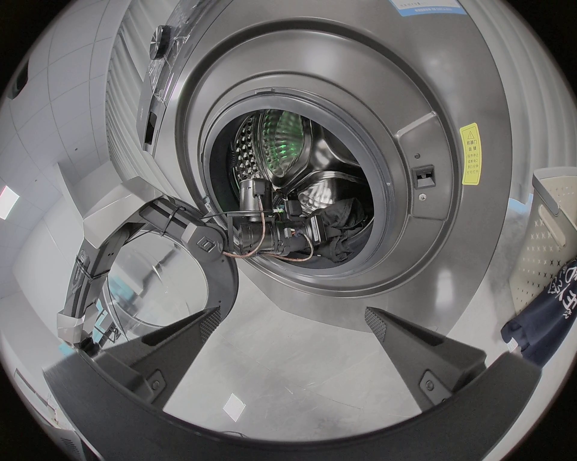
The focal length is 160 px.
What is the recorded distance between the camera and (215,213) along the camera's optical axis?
34.0 centimetres

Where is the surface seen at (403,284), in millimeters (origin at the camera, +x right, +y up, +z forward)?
(180, -87, 206)

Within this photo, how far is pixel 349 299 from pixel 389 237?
192mm

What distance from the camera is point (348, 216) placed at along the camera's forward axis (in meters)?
0.302

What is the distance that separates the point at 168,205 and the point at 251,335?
25.26 inches

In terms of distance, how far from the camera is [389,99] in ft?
0.296

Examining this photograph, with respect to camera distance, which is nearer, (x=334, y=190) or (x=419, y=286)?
(x=419, y=286)

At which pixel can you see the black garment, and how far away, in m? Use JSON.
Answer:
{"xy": [345, 221], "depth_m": 0.300}

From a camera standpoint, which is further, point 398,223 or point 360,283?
point 360,283

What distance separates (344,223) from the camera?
30.0cm

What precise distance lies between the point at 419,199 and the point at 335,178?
0.348m

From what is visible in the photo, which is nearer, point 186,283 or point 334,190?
point 186,283

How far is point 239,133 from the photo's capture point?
0.260m

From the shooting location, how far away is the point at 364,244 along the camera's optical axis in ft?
0.764

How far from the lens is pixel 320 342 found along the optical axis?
1.478 feet

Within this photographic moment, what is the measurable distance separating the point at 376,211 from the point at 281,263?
23.8cm

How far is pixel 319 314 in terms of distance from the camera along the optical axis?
44.9 cm

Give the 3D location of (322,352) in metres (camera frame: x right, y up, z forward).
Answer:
(0.106, -0.400, 0.421)
